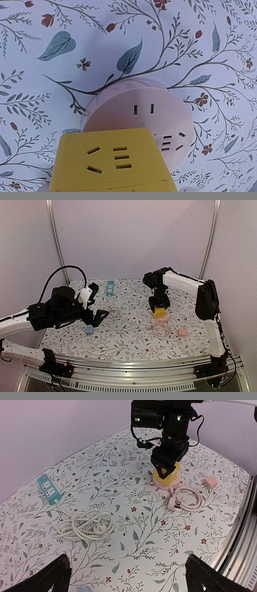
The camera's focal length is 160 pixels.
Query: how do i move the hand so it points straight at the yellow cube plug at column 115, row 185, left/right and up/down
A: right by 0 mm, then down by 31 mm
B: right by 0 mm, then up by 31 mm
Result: B
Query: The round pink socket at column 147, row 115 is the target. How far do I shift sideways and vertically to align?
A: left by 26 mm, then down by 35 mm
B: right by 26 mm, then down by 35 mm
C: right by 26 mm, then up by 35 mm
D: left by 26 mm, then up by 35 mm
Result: C
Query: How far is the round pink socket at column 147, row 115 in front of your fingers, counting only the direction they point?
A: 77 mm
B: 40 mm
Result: B
